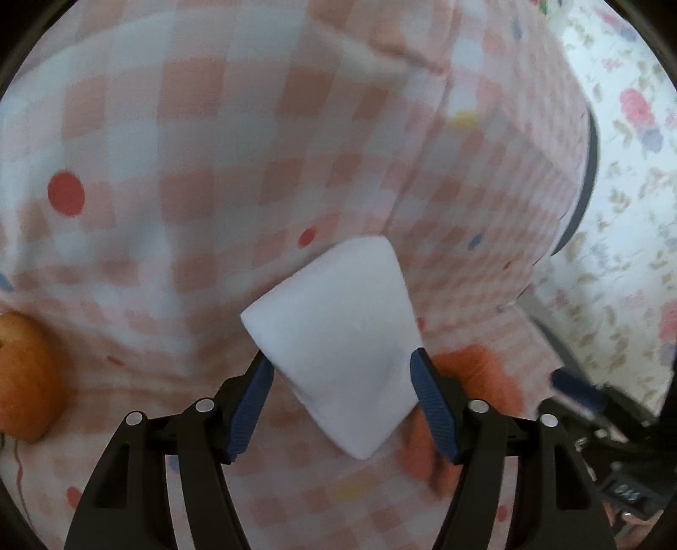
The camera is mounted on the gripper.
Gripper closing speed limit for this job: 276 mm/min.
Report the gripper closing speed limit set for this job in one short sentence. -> The gripper closing speed limit is 276 mm/min.
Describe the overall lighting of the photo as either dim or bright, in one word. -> Dim
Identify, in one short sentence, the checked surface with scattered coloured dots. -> It is a piece of checked fabric with coloured dots on it.
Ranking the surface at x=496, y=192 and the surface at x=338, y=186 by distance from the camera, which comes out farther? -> surface at x=496, y=192
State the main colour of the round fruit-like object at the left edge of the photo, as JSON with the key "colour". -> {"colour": "orange"}
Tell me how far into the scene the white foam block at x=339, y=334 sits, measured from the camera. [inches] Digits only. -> 4.0
